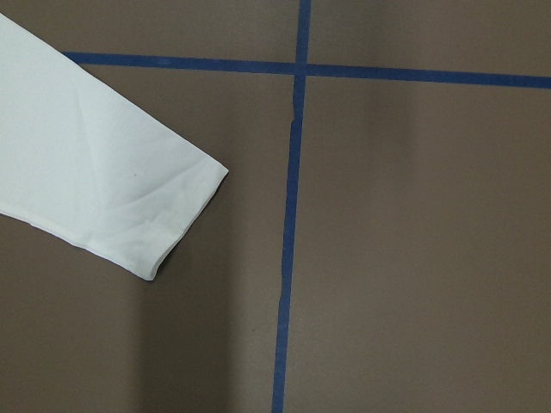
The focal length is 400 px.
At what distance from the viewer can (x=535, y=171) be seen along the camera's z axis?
13.53 inches

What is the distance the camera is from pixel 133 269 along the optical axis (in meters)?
0.356

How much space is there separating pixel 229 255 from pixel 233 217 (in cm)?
3.4

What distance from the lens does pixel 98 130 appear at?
35.4 cm

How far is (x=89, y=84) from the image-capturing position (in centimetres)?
35.3

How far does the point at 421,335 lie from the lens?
0.351 metres

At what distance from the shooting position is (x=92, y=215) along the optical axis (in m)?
0.357

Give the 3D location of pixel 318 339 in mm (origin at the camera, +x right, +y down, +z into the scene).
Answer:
(37, 119, 354)

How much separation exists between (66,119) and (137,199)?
0.313 feet

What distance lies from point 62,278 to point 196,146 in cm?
17.1

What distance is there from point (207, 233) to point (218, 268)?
3.2cm

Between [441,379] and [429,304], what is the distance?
0.069m

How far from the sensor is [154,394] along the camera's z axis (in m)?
0.360

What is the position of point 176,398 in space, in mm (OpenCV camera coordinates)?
(-91, 175, 360)

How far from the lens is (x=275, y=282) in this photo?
0.354m

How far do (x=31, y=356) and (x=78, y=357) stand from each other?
44 mm

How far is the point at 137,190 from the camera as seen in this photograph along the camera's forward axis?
1.163ft

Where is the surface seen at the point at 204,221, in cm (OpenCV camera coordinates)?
(-6.4, 1.5, 35.5)
